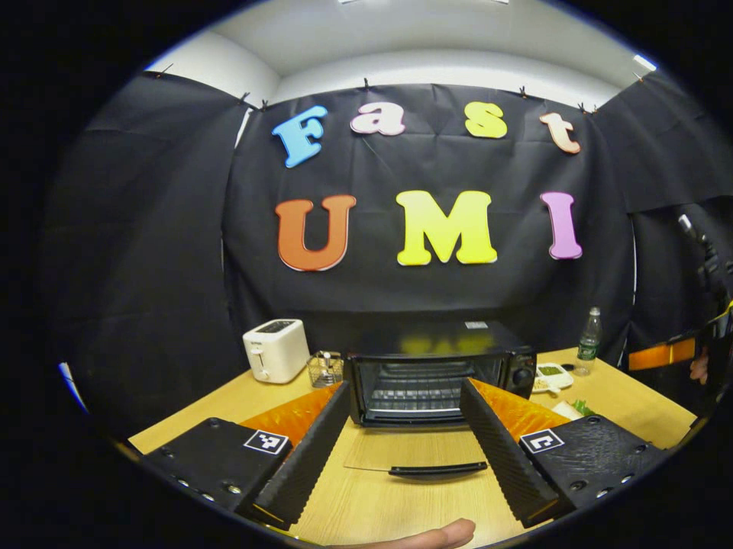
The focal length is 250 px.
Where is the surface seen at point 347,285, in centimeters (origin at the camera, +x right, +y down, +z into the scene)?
(-6.2, 4.1, 79.8)

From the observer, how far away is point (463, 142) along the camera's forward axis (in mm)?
774

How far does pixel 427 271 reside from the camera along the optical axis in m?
0.76

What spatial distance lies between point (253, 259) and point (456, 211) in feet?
2.46

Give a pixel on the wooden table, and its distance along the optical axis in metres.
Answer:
(267, 389), 0.529 metres

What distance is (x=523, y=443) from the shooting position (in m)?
0.05

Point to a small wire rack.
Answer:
(326, 370)

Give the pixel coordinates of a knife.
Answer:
[439, 468]

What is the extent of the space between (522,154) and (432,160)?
37.8 centimetres

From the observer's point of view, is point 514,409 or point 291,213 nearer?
point 514,409

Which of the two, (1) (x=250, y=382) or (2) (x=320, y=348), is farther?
(2) (x=320, y=348)

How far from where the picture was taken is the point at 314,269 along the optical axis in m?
0.82

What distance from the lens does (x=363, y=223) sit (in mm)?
812

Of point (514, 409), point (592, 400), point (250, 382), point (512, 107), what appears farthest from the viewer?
point (512, 107)

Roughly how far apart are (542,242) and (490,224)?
0.20 meters

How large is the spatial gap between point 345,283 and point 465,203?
20.40 inches

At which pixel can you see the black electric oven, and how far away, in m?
(434, 374), 0.513 m

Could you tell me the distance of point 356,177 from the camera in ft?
2.75

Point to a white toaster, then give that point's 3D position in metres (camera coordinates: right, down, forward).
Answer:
[276,351], at (-0.230, 0.209, 0.547)

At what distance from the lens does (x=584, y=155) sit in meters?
0.61

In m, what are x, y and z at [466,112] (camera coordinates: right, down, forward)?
(0.389, -0.814, 0.773)

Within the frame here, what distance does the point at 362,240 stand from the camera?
0.81 metres
